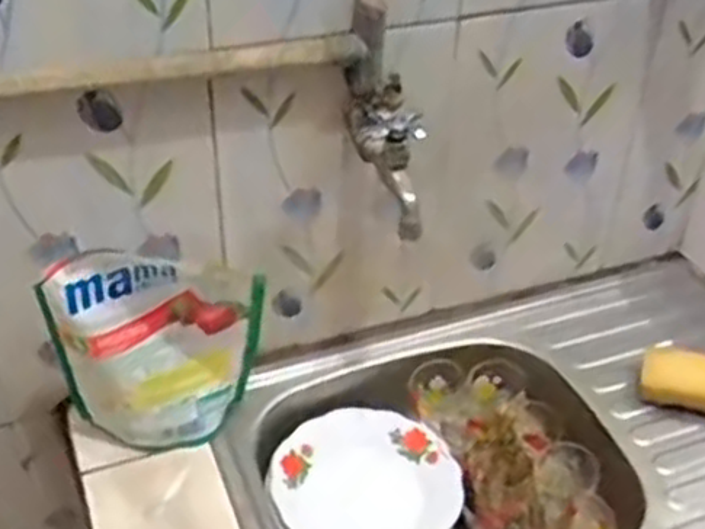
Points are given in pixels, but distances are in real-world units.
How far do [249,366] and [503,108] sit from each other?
38.7 centimetres

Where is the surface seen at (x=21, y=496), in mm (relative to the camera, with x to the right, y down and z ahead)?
(-382, 268, 1103)

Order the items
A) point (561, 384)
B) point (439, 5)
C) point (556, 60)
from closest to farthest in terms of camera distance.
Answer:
point (439, 5) < point (556, 60) < point (561, 384)

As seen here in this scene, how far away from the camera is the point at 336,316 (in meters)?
1.127

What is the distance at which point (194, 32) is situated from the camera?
2.694 feet

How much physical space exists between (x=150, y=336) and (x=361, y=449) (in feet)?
1.005

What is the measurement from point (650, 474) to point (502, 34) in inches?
19.19

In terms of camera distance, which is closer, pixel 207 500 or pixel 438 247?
pixel 207 500

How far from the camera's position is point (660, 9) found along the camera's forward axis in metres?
0.975

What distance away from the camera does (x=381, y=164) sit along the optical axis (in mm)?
882

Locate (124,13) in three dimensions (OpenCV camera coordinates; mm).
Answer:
(-190, -209, 792)

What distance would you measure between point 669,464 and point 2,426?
2.355 ft

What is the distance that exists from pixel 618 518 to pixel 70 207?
24.77 inches

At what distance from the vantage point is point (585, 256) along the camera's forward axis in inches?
48.15

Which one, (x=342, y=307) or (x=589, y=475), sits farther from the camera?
(x=342, y=307)

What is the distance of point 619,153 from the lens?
1.119 m

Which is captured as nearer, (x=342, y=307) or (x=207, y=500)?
(x=207, y=500)

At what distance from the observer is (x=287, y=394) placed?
104.8cm

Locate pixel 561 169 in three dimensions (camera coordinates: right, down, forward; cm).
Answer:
(24.6, -11.2, 110.0)

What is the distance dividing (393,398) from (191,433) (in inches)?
9.77

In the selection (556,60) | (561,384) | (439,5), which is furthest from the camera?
(561,384)

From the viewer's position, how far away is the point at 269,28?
84.0 centimetres

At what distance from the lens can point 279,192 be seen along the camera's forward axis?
38.17 inches
